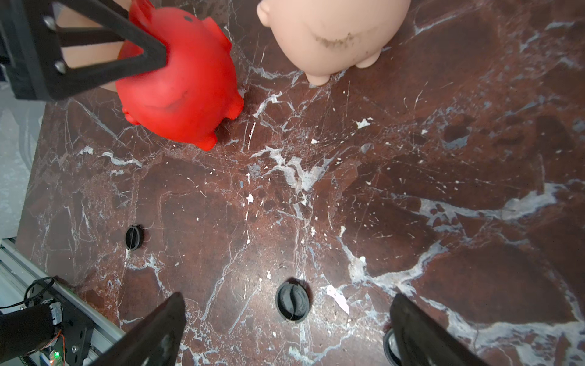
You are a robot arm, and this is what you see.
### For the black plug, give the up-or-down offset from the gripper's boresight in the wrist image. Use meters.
Down 0.106m

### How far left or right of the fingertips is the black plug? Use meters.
Right 0.006m

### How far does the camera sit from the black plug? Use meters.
0.210m

